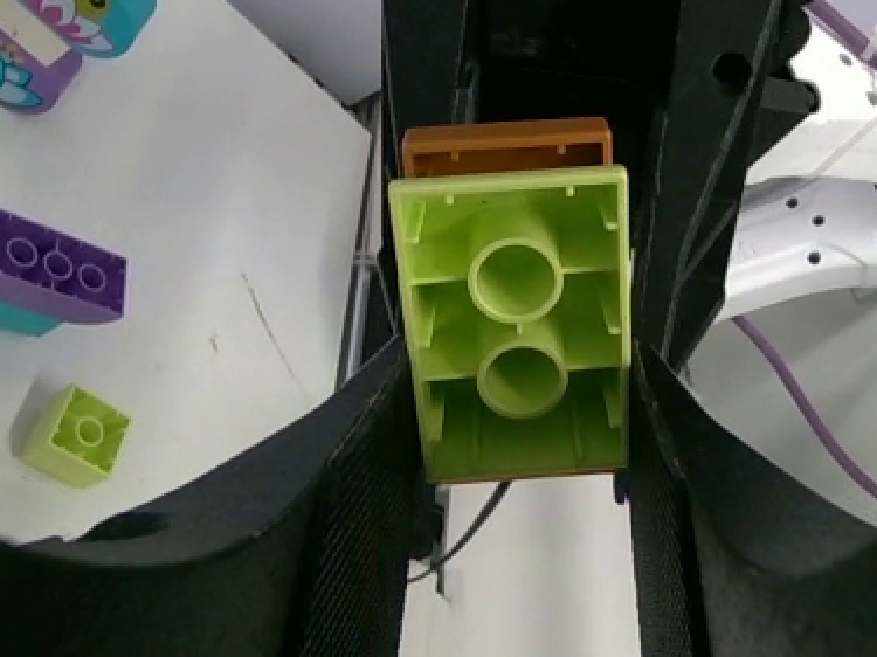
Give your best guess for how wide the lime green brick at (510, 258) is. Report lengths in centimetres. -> 3.1 centimetres
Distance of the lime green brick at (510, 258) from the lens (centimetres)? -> 12.9 centimetres
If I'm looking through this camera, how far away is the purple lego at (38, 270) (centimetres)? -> 38.3 centimetres
